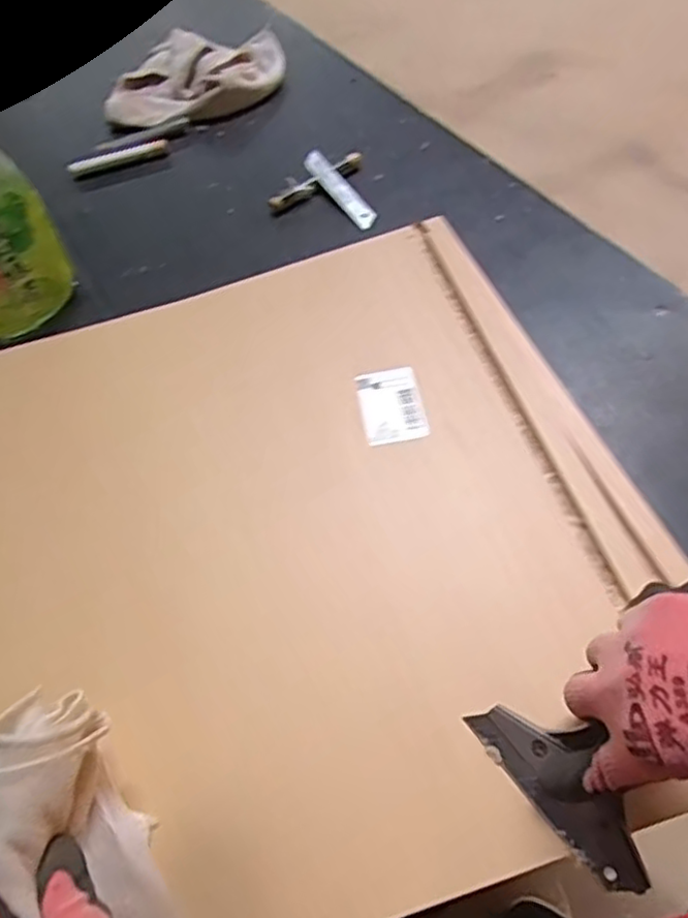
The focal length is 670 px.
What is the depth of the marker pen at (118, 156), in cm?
68.7
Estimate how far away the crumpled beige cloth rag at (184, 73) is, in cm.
73.1
